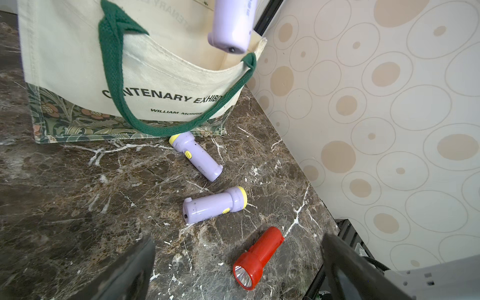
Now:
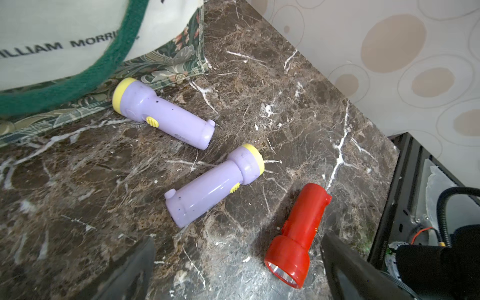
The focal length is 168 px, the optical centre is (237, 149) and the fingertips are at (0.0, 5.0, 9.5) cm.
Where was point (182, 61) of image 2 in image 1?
[212, 125]
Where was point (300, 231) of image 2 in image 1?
[260, 252]
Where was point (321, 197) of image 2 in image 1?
[278, 237]
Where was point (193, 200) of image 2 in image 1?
[201, 208]
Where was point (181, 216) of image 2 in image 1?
[193, 214]
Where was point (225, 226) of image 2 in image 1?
[212, 236]
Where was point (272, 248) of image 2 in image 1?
[240, 258]
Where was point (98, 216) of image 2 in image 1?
[140, 199]
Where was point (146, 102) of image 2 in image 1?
[189, 143]
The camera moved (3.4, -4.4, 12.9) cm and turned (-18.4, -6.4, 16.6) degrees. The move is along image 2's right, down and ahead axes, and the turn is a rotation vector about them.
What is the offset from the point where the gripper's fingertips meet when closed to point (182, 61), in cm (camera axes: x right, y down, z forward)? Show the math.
Match in image 1: (212, 125)
Lens distortion: small
Without the rotation = (212, 125) rotated by (18.4, 6.4, -16.6) degrees = (215, 73)
Disparity in x = 215 − 182 = 33 px
Pixels from centre = 215 − 237 = -22 px
Depth = (focal length × move right − pixels from centre × move ahead) / disparity = (168 × 3.4 − (-22) × 12.9) / 33 = (571.2 − (-283.8)) / 33 = 855 / 33 = 25.9 cm
Right of the camera ≈ -8.5 cm
Down from the camera ≈ -12.8 cm
Offset = (right, down, depth) − fingertips = (-8.5, -12.8, 25.9) − (0.0, 5.0, 9.5) = (-8.5, -17.8, 16.4) cm
Between the fingers? no
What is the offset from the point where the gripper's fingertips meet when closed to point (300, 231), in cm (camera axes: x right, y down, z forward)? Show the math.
Match in image 1: (260, 252)
Lens distortion: small, but non-square pixels can throw off triangulation
Depth ≈ 20.1 cm
Right of the camera ≈ 7.5 cm
Down from the camera ≈ 9.1 cm
Offset = (right, down, depth) − fingertips = (7.5, 9.1, 20.1) − (0.0, 5.0, 9.5) = (7.5, 4.1, 10.6) cm
Between the fingers? no
